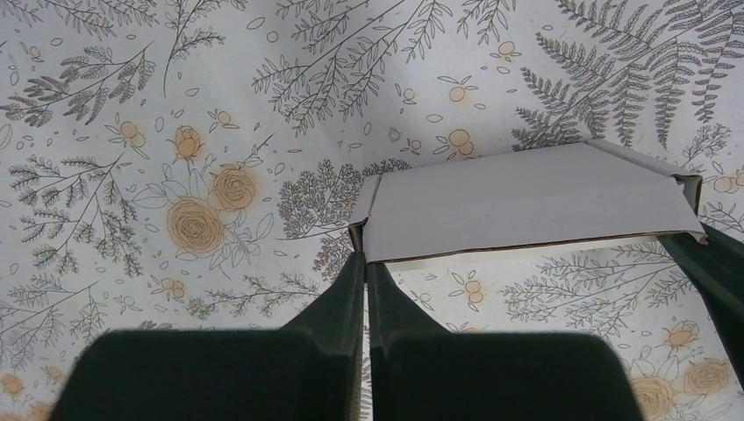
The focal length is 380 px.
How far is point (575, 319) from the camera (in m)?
0.244
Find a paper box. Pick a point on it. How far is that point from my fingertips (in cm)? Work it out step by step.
Where the fingertips would meet: pixel (368, 262), depth ~ 14.9 cm
Paper box: pixel (587, 195), depth ~ 14.6 cm
Forward = object depth - fingertip depth = 14.6 - 14.9 = -0.3 cm
Right of the fingertips ~ 8.5 cm
Down from the fingertips ~ -2.6 cm
Straight-line distance = sqrt(forward**2 + right**2 + down**2) = sqrt((-0.3)**2 + 8.5**2 + (-2.6)**2) = 8.9 cm
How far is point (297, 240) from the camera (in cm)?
24.6
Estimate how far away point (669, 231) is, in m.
0.130
